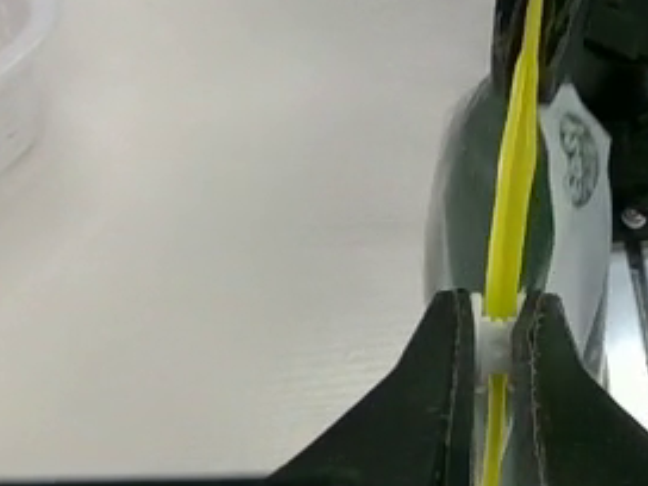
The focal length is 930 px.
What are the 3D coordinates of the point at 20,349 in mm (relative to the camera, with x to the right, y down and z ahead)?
(-142, 50, 476)

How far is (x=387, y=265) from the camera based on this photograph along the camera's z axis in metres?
0.483

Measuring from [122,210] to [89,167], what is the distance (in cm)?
3.4

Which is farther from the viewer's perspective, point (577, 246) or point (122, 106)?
point (122, 106)

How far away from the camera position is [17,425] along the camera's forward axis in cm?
45.8

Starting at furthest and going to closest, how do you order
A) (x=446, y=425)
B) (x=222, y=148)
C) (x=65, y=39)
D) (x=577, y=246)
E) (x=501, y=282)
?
(x=65, y=39) > (x=222, y=148) > (x=577, y=246) > (x=501, y=282) > (x=446, y=425)

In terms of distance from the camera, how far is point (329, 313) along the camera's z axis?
0.473 metres

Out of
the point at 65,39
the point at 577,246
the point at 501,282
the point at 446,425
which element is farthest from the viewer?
the point at 65,39

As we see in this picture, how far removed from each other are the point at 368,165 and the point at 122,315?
0.482 feet

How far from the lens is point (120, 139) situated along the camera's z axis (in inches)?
20.82

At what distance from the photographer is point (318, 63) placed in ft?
1.792

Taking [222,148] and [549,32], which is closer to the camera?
[549,32]

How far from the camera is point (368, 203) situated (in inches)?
19.72

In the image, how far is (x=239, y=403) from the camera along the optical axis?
1.491 feet

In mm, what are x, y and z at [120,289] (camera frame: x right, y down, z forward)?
(-99, 22, 487)

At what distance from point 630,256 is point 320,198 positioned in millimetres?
167

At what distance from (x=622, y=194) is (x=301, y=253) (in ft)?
0.565

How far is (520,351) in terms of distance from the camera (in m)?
0.114

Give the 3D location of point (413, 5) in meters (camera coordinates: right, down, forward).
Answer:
(0.054, -0.145, 0.564)

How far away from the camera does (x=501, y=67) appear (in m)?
0.158

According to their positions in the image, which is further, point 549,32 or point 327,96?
point 327,96

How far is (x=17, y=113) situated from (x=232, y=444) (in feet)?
0.626

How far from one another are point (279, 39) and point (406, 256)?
0.161m
